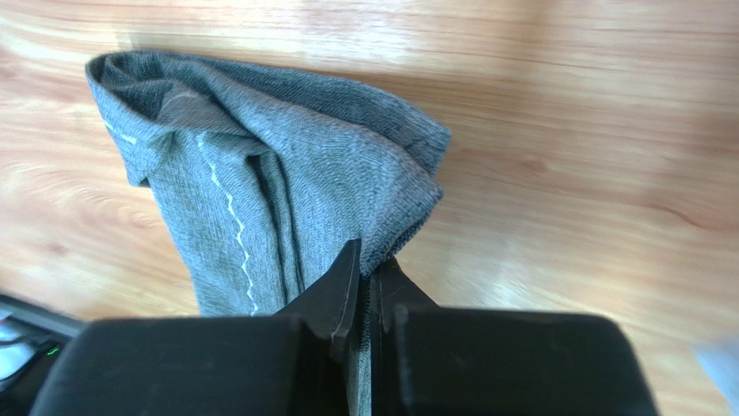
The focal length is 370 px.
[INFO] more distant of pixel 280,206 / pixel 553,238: pixel 280,206
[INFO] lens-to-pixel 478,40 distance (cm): 12.2
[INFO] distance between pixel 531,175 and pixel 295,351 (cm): 13.0
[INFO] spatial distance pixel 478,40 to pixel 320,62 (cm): 5.9
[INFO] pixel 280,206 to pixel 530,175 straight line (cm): 11.0
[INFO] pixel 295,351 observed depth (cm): 3.6
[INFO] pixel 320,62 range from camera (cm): 14.4
